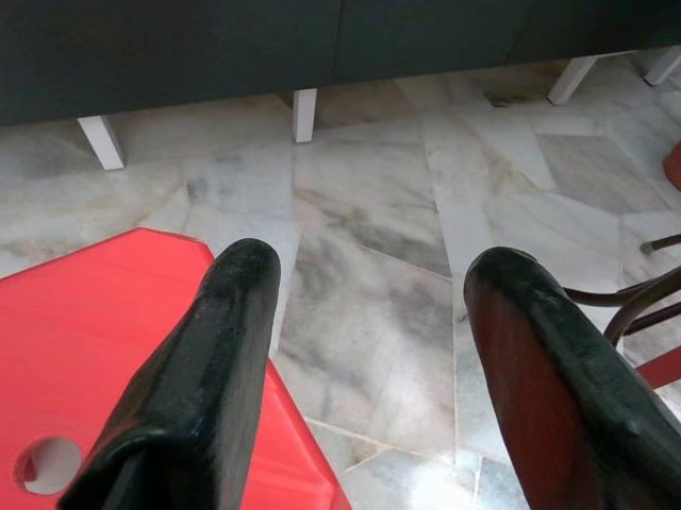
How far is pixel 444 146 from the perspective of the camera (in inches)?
41.29

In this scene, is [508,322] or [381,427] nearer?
[508,322]

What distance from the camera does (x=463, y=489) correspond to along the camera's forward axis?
0.674 m

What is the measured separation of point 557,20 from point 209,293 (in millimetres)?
975

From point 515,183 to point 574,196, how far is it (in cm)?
14.8

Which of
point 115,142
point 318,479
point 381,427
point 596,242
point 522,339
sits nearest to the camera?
point 522,339

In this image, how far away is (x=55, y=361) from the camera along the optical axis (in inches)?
10.54

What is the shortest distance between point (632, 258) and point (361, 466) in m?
0.756

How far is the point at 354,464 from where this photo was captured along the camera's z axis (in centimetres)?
67.2

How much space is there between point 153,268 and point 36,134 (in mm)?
821

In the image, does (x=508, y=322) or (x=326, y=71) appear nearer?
(x=508, y=322)

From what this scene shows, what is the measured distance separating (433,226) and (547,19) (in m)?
0.445

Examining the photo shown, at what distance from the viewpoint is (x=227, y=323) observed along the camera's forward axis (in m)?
0.066

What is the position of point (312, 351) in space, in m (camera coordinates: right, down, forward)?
(-0.054, 0.167, 0.755)

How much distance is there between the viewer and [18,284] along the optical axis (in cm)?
29.0

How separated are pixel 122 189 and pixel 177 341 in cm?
91.5

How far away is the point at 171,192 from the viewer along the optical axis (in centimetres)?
87.5

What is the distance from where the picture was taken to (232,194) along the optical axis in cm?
89.1

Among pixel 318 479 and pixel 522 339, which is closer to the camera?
pixel 522 339

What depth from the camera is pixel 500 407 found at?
87 mm

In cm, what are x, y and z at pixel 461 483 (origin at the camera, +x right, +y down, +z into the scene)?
(18.5, 35.9, 67.7)

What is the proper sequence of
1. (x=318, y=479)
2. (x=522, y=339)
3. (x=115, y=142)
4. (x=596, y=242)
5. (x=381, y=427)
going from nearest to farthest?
1. (x=522, y=339)
2. (x=318, y=479)
3. (x=381, y=427)
4. (x=115, y=142)
5. (x=596, y=242)

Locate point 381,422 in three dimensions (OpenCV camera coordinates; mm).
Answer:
(63, 274, 710)
